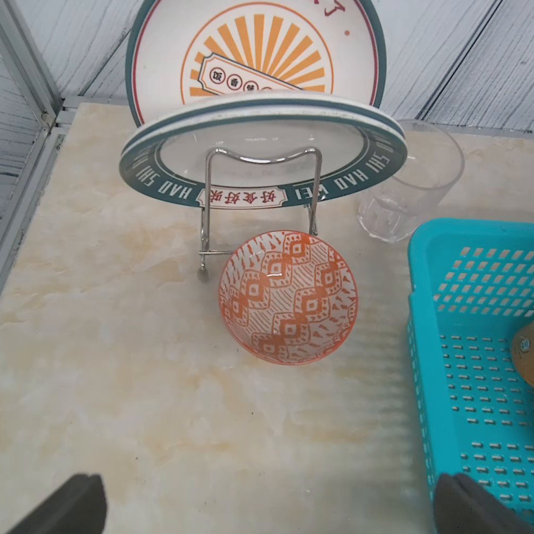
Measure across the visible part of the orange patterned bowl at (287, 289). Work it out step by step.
True span ≈ 11.5 cm
Opposite edges: (229, 260), (348, 334)
Apparent span = √((348 − 229)² + (334 − 260)²) = 140 px
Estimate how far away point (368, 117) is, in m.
0.187
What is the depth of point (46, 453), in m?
0.286
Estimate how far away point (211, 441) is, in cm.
29.5
